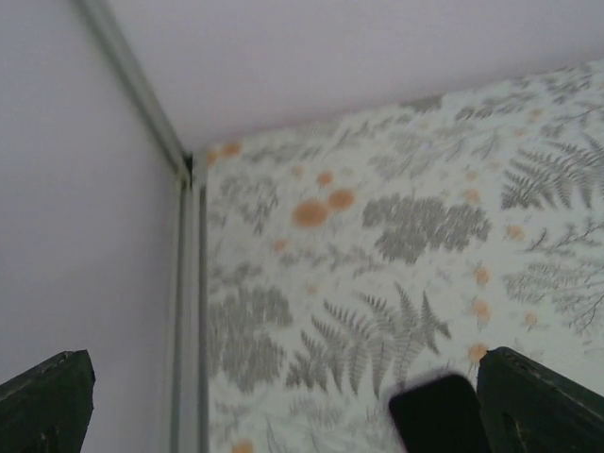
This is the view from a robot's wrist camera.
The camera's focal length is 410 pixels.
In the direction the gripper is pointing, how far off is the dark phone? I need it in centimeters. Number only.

16.2

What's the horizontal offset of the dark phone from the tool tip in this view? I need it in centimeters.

right: 12.3

